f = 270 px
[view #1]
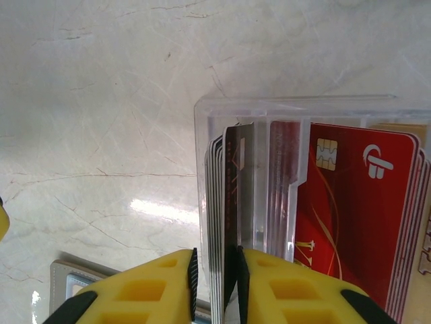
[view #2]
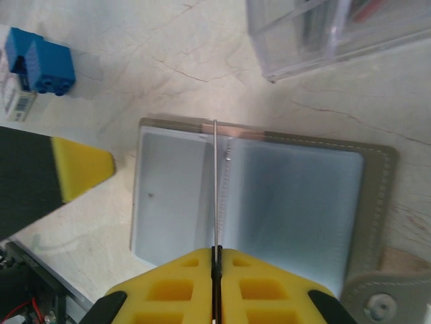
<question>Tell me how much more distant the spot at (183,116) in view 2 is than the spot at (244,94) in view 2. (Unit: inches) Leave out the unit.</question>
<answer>1.2</answer>
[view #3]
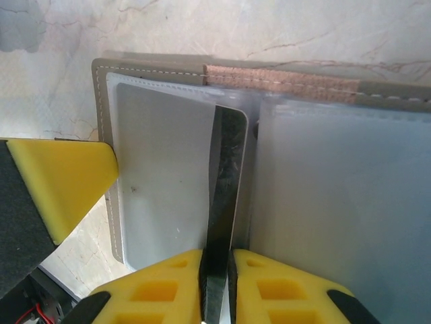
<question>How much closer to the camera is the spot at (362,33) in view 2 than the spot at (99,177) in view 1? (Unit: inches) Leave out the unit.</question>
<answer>2.3</answer>
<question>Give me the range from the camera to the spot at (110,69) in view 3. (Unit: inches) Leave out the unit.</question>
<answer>4.4</answer>
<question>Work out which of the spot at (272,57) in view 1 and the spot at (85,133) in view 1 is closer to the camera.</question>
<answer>spot at (272,57) in view 1</answer>
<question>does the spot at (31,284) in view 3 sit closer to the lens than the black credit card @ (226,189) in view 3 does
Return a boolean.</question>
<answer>False</answer>
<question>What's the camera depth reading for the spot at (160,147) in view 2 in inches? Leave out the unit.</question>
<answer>7.5</answer>
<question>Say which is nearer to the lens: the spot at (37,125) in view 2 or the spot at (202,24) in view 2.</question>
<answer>spot at (202,24) in view 2</answer>
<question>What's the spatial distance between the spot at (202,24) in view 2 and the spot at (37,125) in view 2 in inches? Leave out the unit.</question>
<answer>11.2</answer>
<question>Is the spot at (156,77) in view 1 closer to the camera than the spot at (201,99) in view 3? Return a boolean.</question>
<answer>False</answer>
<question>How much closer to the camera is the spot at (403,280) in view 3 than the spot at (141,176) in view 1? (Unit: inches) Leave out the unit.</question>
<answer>3.9</answer>
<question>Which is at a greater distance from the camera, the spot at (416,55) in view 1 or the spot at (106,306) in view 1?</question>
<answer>spot at (416,55) in view 1</answer>
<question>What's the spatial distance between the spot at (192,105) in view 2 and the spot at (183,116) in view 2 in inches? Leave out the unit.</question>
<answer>0.4</answer>
